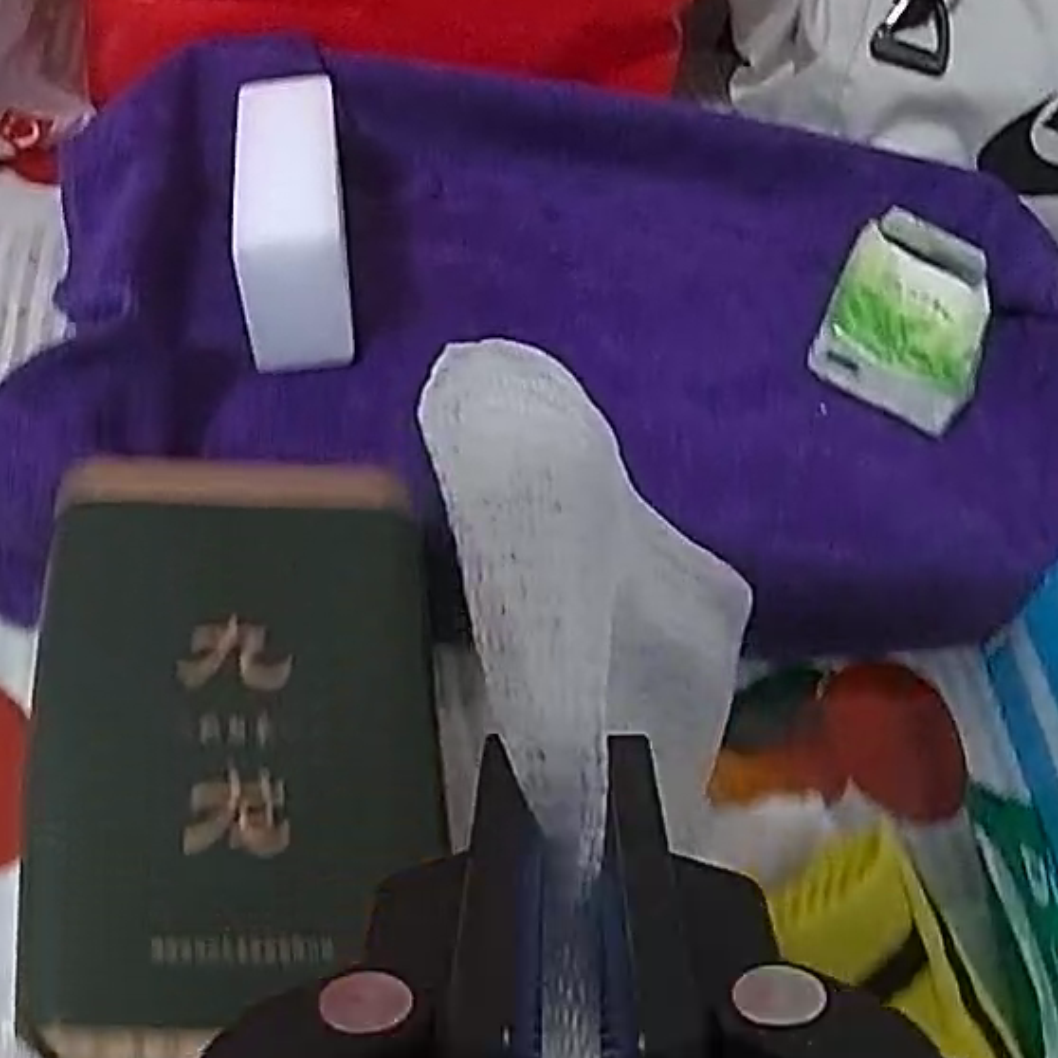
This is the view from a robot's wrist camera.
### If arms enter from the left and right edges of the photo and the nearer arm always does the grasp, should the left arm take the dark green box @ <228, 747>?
yes

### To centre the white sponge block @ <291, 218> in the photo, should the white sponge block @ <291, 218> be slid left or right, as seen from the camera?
right

